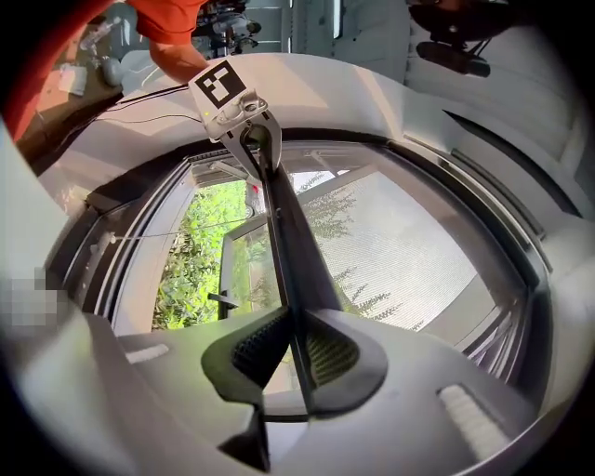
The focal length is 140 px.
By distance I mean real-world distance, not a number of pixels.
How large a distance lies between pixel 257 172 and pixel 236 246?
45.3cm

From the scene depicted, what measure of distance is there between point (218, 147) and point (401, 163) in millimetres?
624

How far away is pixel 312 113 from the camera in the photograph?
35.7 centimetres

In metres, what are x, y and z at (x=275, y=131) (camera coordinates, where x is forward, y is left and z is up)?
(0.199, 0.036, 0.180)

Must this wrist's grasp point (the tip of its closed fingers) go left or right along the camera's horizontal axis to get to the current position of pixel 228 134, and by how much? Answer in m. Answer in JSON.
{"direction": "left", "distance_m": 0.102}

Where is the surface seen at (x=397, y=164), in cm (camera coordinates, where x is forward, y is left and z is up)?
(42.6, -37.5, 28.5)

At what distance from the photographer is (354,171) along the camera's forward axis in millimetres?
516

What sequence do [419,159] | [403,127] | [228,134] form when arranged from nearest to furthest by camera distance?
[228,134] < [419,159] < [403,127]

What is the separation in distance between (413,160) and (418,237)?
0.281 m

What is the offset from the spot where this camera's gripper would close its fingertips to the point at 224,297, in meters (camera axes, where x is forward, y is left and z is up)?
(0.308, 0.234, -0.136)

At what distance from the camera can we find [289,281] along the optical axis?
0.395 feet

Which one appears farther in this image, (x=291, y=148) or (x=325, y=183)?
(x=325, y=183)

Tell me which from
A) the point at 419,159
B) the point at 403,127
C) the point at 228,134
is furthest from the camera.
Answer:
the point at 403,127

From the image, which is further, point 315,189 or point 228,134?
point 315,189

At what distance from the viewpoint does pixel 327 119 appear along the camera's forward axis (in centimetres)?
37.9

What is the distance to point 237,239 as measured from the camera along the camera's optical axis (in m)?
0.625

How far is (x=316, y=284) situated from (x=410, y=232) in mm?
396

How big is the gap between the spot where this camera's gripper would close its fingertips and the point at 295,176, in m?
0.507

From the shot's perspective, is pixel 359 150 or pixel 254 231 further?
pixel 254 231

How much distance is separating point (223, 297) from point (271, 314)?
0.407 metres

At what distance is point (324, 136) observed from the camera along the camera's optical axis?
407 millimetres

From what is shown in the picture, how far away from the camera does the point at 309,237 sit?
0.438ft

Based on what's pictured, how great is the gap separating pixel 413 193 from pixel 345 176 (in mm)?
263

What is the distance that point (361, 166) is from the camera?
51.5 cm

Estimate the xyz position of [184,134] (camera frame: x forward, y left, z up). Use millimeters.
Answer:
(301, 347, 324)

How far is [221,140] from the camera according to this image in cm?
17.8

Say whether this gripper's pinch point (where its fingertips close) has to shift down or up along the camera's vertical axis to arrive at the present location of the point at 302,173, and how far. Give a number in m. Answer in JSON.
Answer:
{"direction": "up", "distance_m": 0.309}
